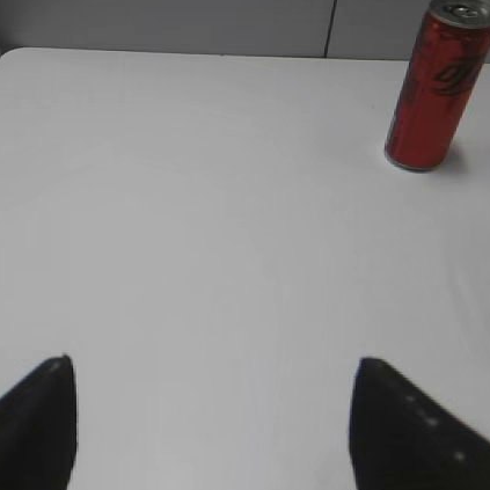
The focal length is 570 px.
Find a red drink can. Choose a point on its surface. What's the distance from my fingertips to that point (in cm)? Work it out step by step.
Where the fingertips would meet: pixel (212, 404), depth: about 12.0 cm
Red drink can: pixel (438, 83), depth: about 47.1 cm
Forward = object depth - fingertip depth = 47.1 - 12.0 = 35.1 cm
Right of the fingertips: about 19.2 cm
Down from the fingertips: about -16.9 cm
Distance = sqrt(forward^2 + right^2 + down^2) = sqrt(35.1^2 + 19.2^2 + (-16.9)^2) = 43.4 cm
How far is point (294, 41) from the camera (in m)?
0.664
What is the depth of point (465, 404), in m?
0.380
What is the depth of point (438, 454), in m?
0.081
